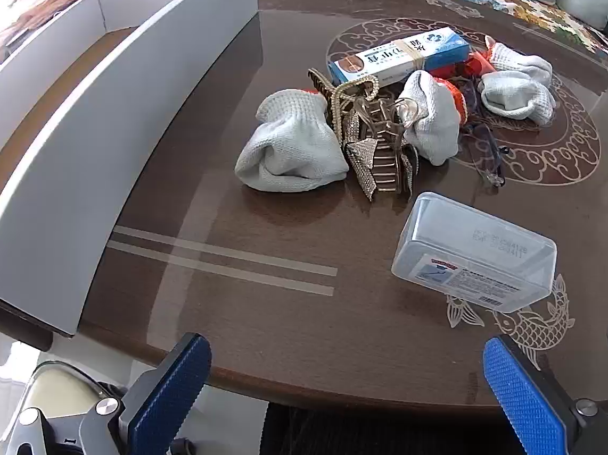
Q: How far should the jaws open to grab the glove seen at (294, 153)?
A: About 6.7cm
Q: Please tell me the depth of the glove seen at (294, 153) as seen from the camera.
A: About 20.1cm
